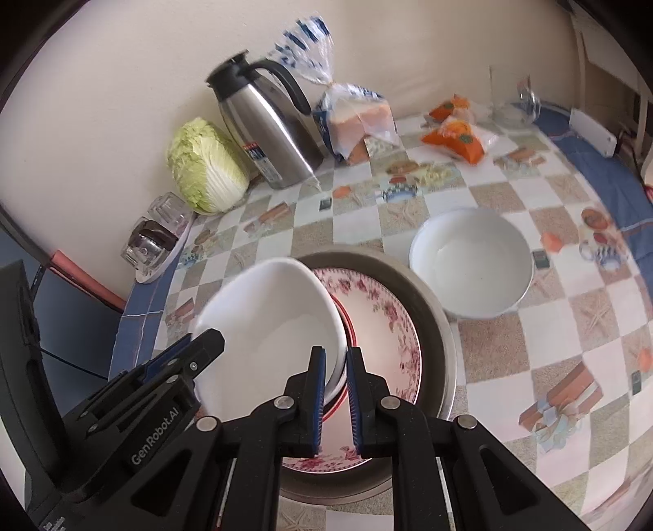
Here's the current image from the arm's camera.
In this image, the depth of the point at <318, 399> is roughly 8.1 centimeters.
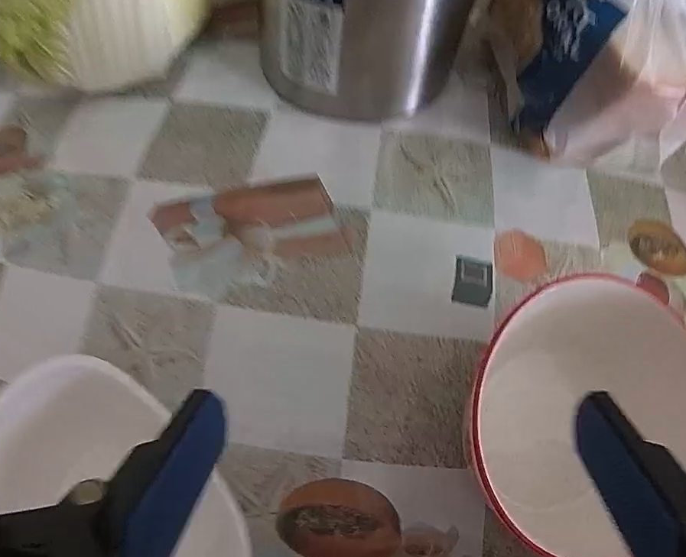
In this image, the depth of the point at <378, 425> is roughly 20.3 centimeters.
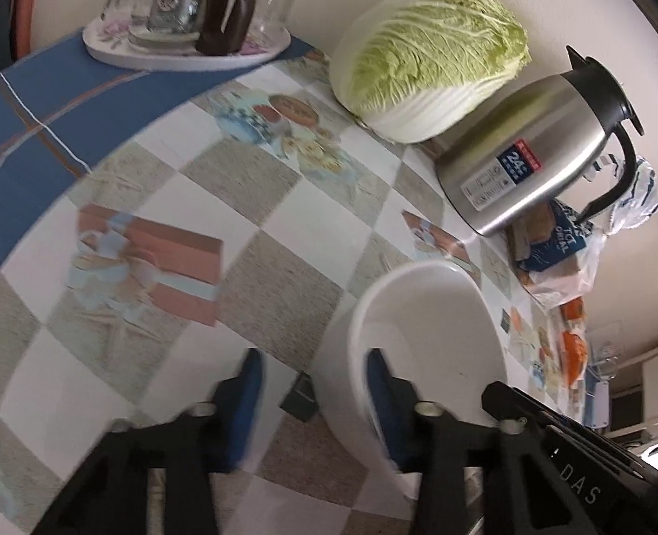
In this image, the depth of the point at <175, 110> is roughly 17.8 centimeters.
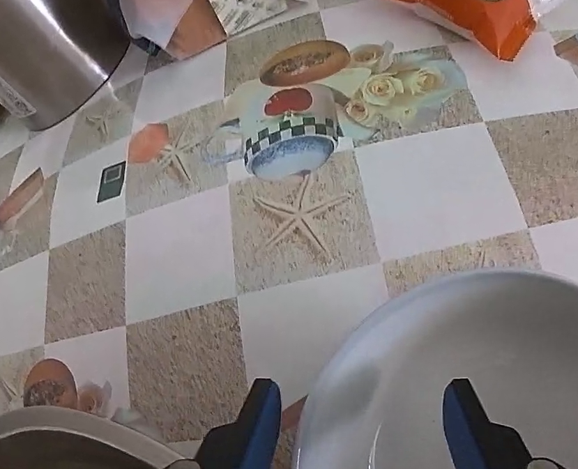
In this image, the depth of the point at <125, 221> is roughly 23.8 centimeters.
